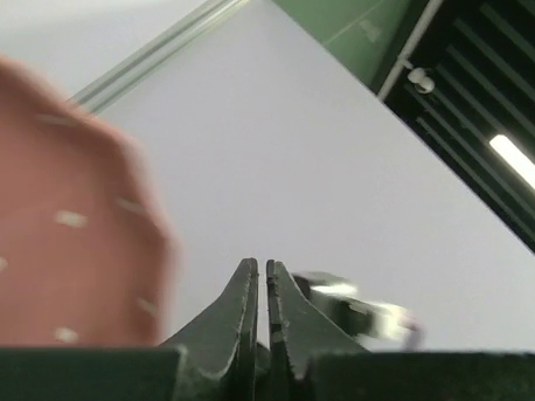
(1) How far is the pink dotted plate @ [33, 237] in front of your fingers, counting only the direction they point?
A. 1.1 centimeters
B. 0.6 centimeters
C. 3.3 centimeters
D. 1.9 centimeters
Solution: C
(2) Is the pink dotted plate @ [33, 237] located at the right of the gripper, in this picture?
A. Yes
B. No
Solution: B
